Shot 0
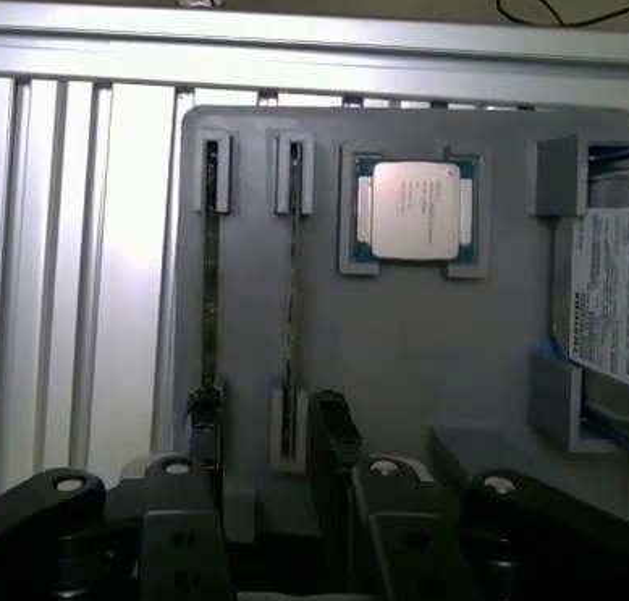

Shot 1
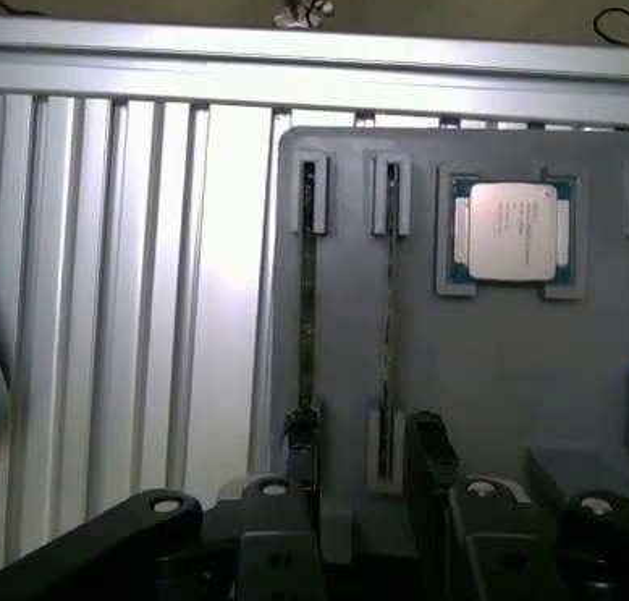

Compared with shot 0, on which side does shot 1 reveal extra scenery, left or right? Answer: left
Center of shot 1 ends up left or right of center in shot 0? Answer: left
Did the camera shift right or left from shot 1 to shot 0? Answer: right
